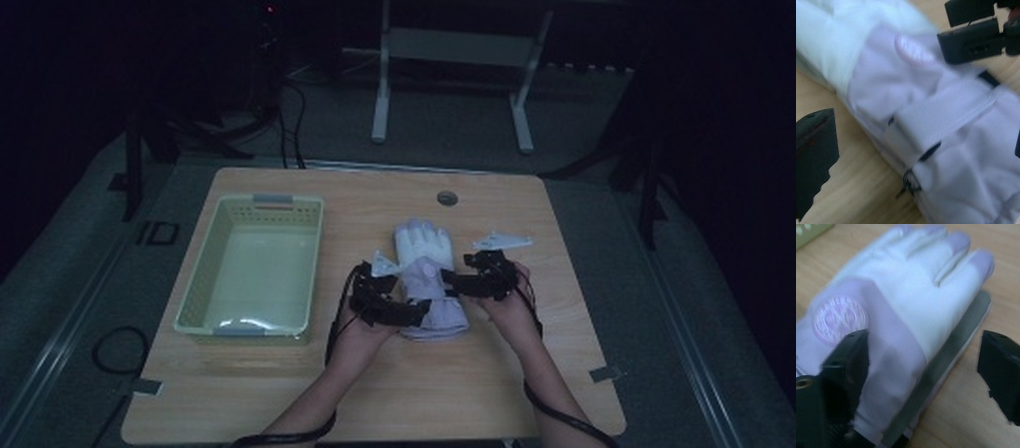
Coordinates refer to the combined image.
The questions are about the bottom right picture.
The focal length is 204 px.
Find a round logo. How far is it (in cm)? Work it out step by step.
Pixel: (839, 320)
Edge pixels: (815, 331), (862, 306)
Apparent span = sqrt((862 - 815)^2 + (331 - 306)^2) = 53 px
True span: about 2.4 cm
Depth = focal length * true span / apparent span = 204 * 2.4 / 53 = 9.2 cm
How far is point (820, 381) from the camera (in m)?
0.064
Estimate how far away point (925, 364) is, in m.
0.094
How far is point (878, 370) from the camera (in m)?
0.089
